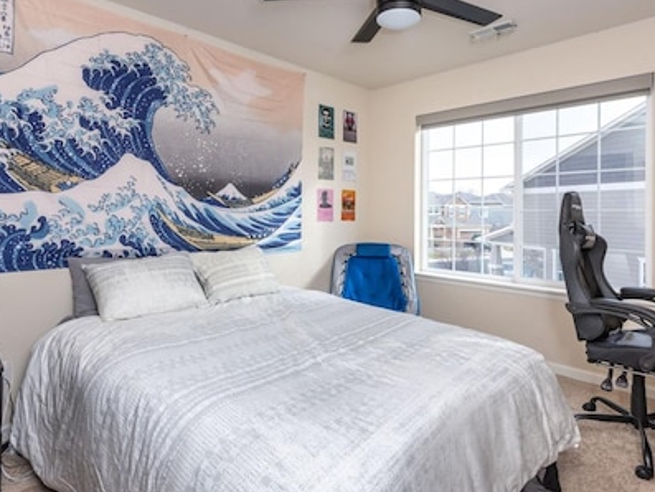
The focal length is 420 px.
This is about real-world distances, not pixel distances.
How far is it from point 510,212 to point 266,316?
232 centimetres

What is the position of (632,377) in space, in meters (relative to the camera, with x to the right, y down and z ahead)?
(1.69, 0.71, 2.36)

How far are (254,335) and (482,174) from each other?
2.61 meters

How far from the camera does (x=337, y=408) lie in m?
1.34

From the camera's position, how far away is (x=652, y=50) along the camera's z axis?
2673 millimetres

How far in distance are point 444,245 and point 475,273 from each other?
40 cm

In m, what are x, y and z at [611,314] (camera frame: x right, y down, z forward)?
(1.49, 0.35, 2.21)

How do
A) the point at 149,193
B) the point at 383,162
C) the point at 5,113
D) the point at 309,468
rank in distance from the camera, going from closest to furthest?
the point at 309,468, the point at 5,113, the point at 149,193, the point at 383,162

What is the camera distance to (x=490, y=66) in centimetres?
343

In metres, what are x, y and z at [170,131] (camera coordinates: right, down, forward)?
(-1.07, -0.80, 2.85)

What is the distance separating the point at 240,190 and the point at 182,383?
2.01m

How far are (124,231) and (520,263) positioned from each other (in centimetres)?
302

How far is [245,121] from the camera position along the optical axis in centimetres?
326

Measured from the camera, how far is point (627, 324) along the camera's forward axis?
9.60ft

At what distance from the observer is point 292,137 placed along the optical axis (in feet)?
11.8

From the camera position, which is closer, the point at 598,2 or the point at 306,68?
the point at 598,2

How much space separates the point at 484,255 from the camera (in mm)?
3744

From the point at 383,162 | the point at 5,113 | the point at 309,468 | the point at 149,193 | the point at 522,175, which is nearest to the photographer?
the point at 309,468

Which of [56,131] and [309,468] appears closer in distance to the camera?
[309,468]

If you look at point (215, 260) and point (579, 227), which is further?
point (215, 260)

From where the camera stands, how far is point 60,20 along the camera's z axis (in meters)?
2.37

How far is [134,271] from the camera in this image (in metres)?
2.42

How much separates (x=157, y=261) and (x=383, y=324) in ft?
4.57
